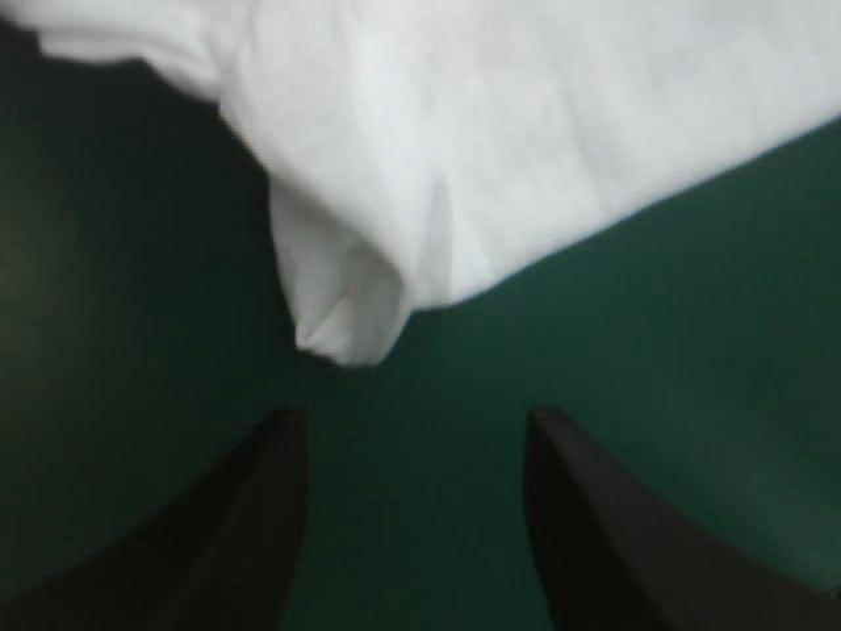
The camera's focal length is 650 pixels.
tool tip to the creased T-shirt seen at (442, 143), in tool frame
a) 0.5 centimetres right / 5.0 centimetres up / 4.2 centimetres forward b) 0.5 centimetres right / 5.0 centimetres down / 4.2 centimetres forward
a)
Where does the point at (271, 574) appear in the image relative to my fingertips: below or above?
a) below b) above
a)
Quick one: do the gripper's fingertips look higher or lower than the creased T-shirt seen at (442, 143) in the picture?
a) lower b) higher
a)
